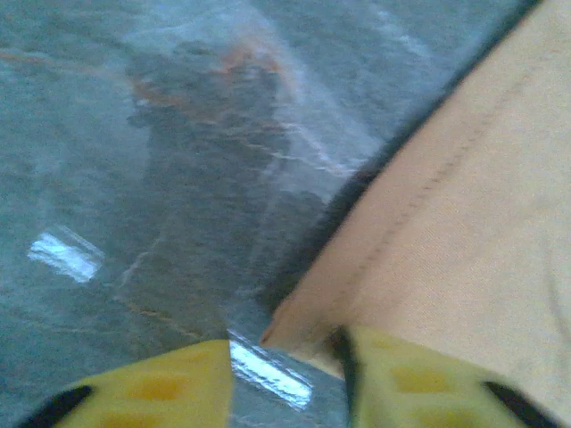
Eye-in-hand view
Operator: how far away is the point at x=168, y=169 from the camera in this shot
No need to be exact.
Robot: Around 0.08m.
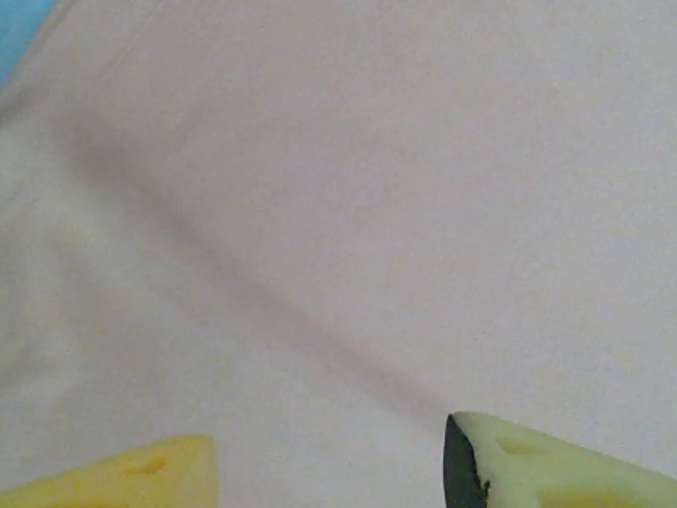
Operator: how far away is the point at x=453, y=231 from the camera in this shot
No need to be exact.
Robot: Around 0.21m.
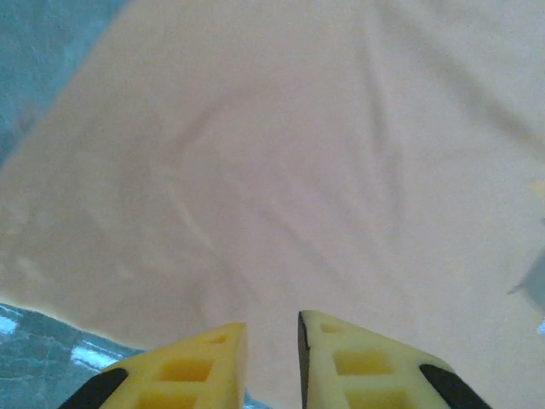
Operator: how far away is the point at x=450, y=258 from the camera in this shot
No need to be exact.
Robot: Around 0.21m.
